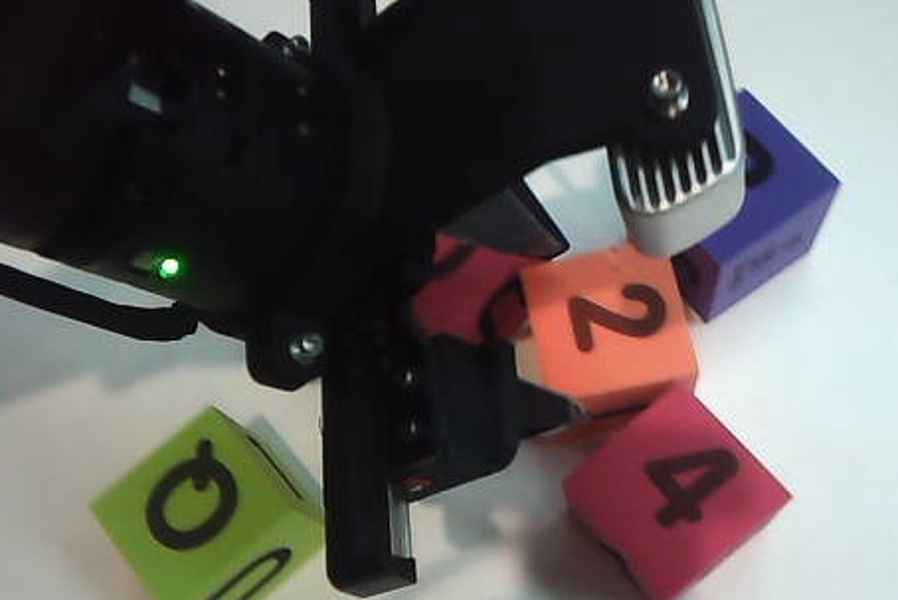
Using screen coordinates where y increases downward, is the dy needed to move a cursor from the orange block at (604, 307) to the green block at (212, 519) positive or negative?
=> Positive.
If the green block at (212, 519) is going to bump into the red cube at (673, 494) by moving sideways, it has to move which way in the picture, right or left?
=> Right.
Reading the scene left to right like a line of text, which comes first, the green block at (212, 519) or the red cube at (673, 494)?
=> The green block.
